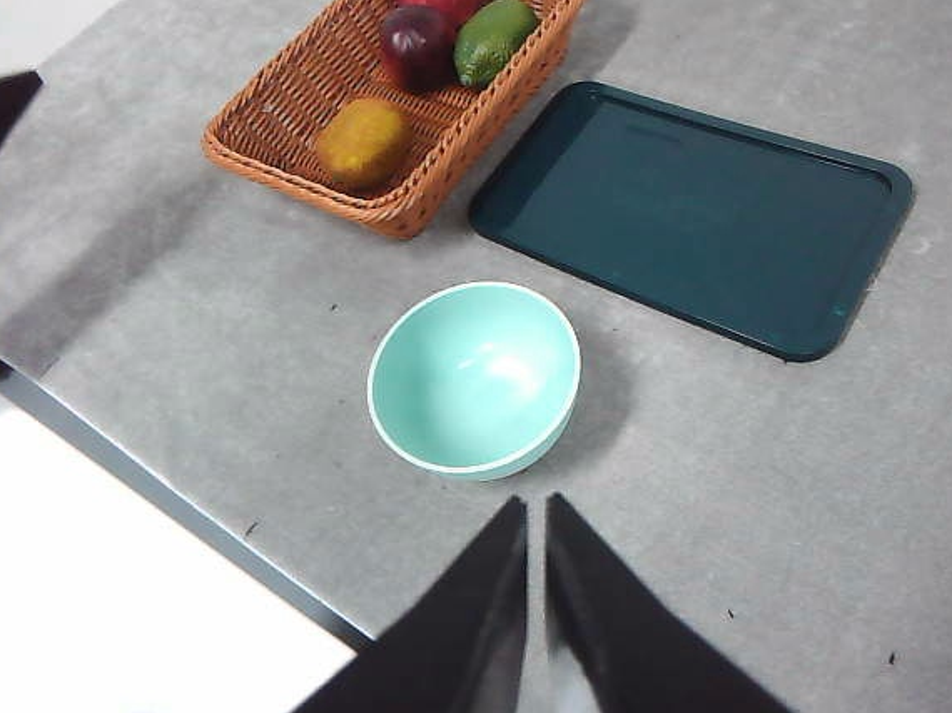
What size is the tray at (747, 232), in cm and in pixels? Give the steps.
Actual size: about 26.5 cm
Edge pixels: (523, 137), (871, 275)
Size in pixels = sqrt((871 - 523)^2 + (275 - 137)^2) = 374 px
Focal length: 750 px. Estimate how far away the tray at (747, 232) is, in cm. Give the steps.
Depth = focal length * actual size / size in pixels = 750 * 26.5 / 374 = 53.1 cm
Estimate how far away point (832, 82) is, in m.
0.551
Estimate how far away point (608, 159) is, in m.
0.544
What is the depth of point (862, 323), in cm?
44.6
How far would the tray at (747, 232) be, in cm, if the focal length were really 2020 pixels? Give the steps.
Depth = focal length * actual size / size in pixels = 2020 * 26.5 / 374 = 143.1 cm
